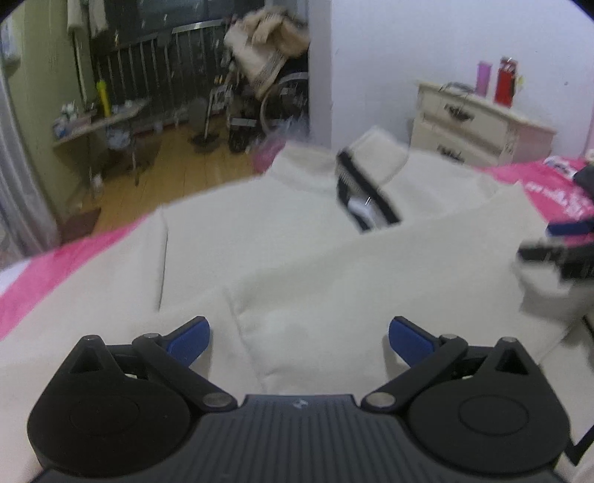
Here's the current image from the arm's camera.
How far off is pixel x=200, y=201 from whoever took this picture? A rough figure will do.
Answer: 264 mm
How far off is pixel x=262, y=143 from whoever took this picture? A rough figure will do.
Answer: 1477 mm
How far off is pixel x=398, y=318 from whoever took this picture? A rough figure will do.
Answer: 129 mm
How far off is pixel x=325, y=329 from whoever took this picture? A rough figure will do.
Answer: 165 mm
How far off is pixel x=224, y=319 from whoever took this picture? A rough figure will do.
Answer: 165 mm
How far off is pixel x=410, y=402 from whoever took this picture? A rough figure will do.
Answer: 60 mm
